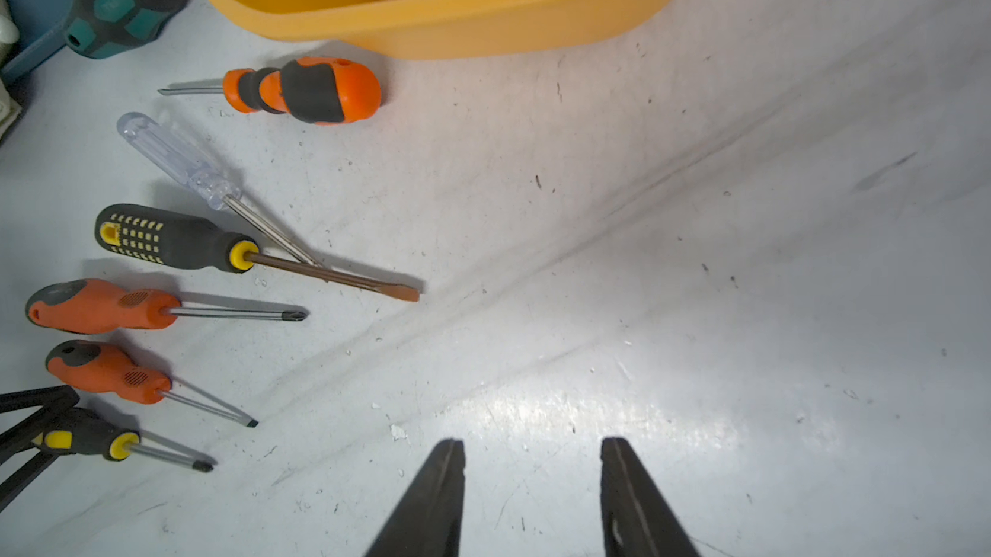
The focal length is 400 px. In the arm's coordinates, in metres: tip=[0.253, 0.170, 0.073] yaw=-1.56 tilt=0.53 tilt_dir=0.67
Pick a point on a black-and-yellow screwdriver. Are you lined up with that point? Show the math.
Black-and-yellow screwdriver: pixel (173, 239)
Where the gripper would land: (587, 367)
Gap right in the picture ≈ -0.203 m
Gap up in the picture ≈ 0.042 m
Picture right, in the arm's axes = (cos(yaw), sin(yaw)) = (cos(-1.56), sin(-1.56)) = (0.011, -1.000)
Picture up, in the arm's axes = (-sin(yaw), cos(yaw)) = (1.000, 0.011)
Move = gap right × picture right + gap up × picture up = -0.203 × (0.011, -1.000) + 0.042 × (1.000, 0.011) = (0.040, 0.203) m
Goal = tip + move = (0.253, 0.170) + (0.040, 0.203) = (0.293, 0.373) m
Length of the move = √(0.040² + 0.203²) = 0.207 m
Lined up (within 0.02 m)? 0.207 ≥ 0.02, so no
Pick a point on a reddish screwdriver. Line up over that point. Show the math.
Reddish screwdriver: pixel (328, 91)
Where the gripper would land: (587, 367)
Gap right in the picture ≈ -0.096 m
Gap up in the picture ≈ 0.098 m
Picture right, in the arm's axes = (cos(yaw), sin(yaw)) = (cos(-1.56), sin(-1.56)) = (0.011, -1.000)
Picture up, in the arm's axes = (-sin(yaw), cos(yaw)) = (1.000, 0.011)
Move = gap right × picture right + gap up × picture up = -0.096 × (0.011, -1.000) + 0.098 × (1.000, 0.011) = (0.097, 0.097) m
Goal = tip + move = (0.253, 0.170) + (0.097, 0.097) = (0.350, 0.267) m
Length of the move = √(0.097² + 0.097²) = 0.137 m
Lined up already (within 0.02 m)? 0.137 ≥ 0.02, so no
